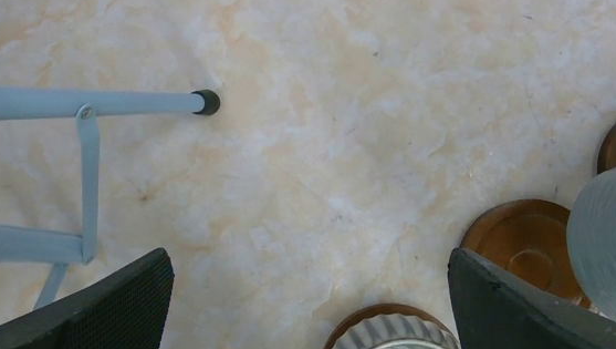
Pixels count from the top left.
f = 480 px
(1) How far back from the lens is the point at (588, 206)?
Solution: About 0.272 m
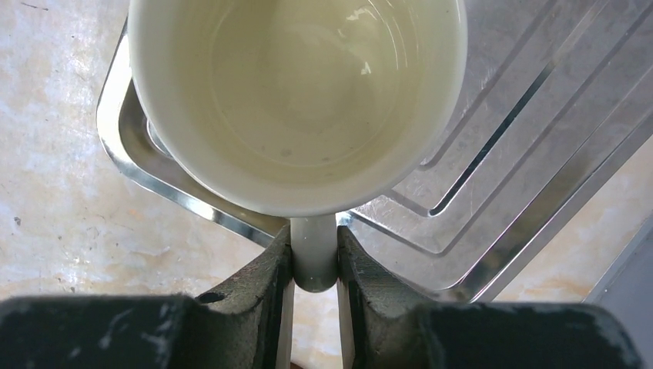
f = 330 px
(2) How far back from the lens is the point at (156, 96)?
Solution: About 0.086 m
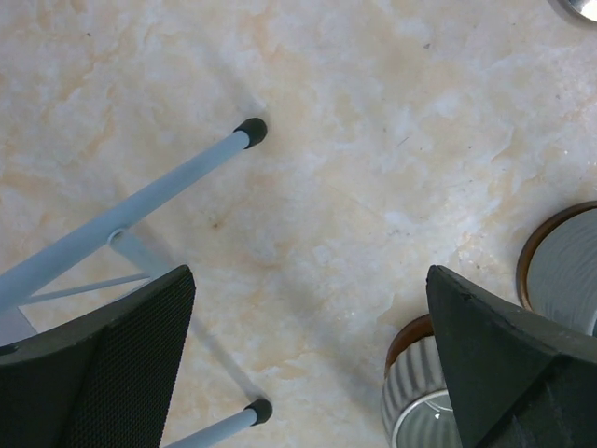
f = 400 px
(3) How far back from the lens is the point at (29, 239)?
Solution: About 0.401 m
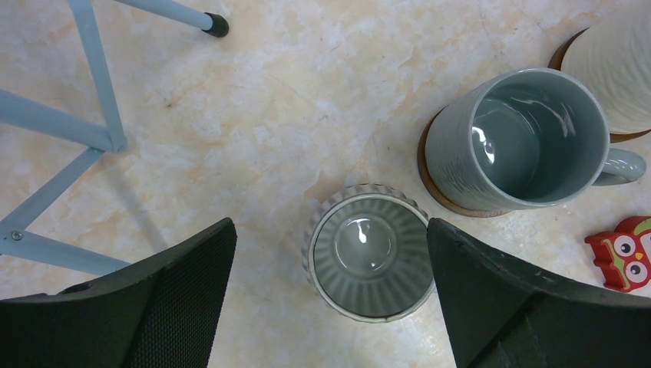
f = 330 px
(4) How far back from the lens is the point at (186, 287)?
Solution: About 0.097 m
